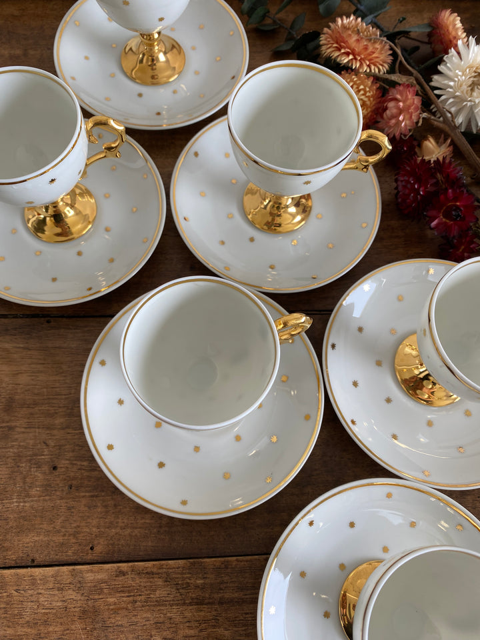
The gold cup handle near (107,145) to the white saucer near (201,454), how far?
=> Approximately 15.5 cm.
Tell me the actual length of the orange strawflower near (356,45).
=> Approximately 3.9 cm.
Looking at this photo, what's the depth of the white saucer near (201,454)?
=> Approximately 35.6 cm.
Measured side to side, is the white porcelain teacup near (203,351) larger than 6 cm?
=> Yes.
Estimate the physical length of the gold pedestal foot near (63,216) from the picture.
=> Approximately 3.6 cm.
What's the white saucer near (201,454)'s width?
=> Approximately 10.7 cm.
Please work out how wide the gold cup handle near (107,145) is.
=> Approximately 2.0 cm.
